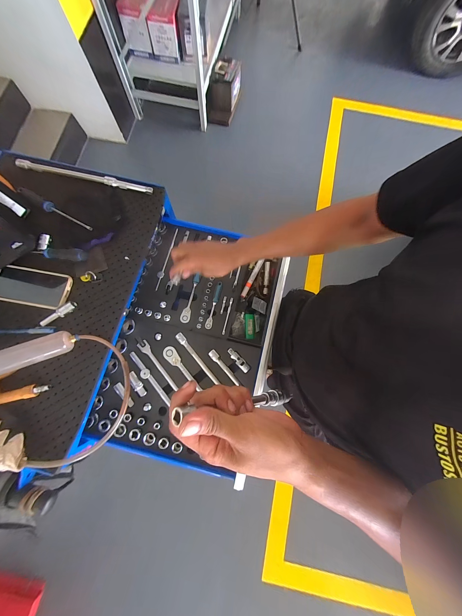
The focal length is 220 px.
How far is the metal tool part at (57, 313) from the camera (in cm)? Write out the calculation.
Edges: (40, 326), (76, 303)
Actual size across the line of sight ≈ 9.5 cm
Apparent size = sqrt((76 - 40)^2 + (326 - 303)^2) = 43 px
Depth = focal length * actual size / apparent size = 220 * 9.5 / 43 = 48.6 cm
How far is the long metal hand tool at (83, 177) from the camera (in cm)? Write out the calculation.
Edges: (14, 162), (153, 191)
Actual size across the line of sight ≈ 36.5 cm
Apparent size = sqrt((153 - 14)^2 + (191 - 162)^2) = 142 px
Depth = focal length * actual size / apparent size = 220 * 36.5 / 142 = 56.5 cm
